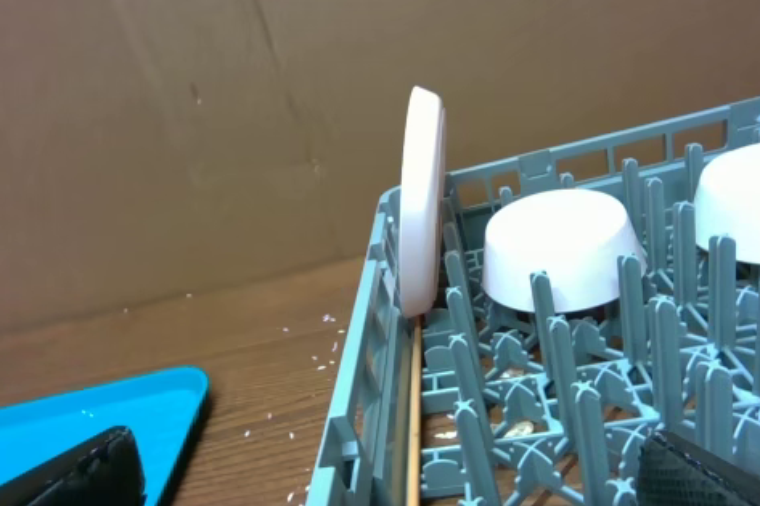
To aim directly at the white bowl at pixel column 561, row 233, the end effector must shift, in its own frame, down.
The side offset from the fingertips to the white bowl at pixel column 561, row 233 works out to 11cm to the right.
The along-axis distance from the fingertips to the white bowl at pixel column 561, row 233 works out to 25cm.
